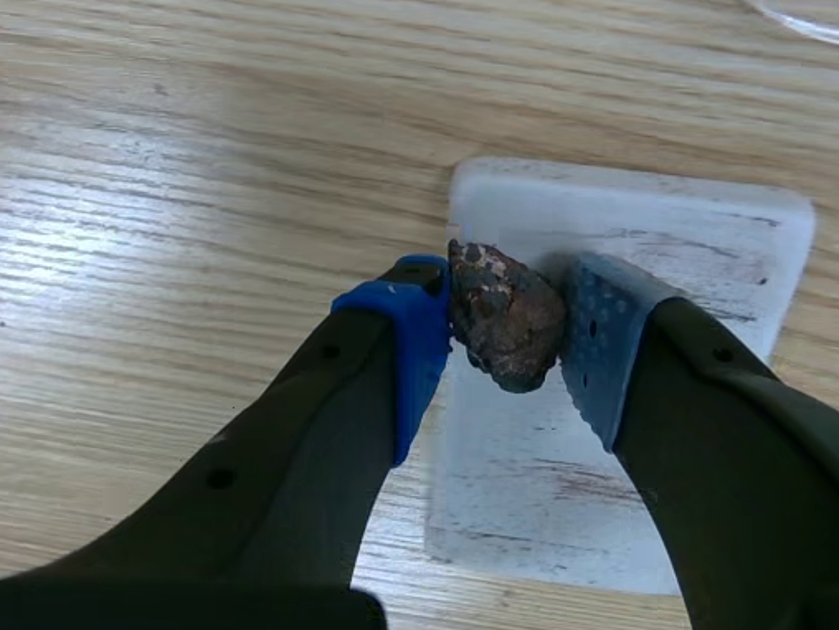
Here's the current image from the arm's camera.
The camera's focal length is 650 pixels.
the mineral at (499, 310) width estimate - 2.5 cm.
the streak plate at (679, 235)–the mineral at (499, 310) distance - 3.7 cm.
